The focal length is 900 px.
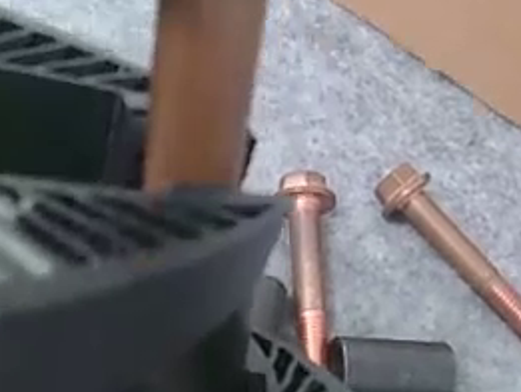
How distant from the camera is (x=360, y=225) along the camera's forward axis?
300mm

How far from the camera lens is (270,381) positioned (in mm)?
116

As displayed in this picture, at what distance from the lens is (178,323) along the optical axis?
81 millimetres

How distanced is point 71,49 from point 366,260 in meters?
0.207

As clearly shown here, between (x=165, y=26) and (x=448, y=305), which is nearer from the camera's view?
(x=165, y=26)

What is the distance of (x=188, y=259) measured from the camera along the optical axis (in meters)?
0.077

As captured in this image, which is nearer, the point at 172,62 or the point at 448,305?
the point at 172,62

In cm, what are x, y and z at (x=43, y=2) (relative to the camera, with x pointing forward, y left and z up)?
(31.9, 7.8, 6.9)

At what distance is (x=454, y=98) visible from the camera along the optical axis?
0.336 m

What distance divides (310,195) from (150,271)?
21.4cm

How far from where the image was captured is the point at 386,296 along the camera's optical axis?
0.946ft

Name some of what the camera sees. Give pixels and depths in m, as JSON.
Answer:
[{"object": "spare sleeve", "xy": [392, 366], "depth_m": 0.259}]

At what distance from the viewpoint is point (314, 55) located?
333 mm

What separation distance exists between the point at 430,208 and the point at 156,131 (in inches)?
8.59

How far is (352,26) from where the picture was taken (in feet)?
1.130

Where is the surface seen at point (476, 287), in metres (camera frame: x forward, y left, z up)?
(0.292, -0.069, -0.029)

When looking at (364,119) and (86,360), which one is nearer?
(86,360)

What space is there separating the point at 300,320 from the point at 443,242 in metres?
0.058
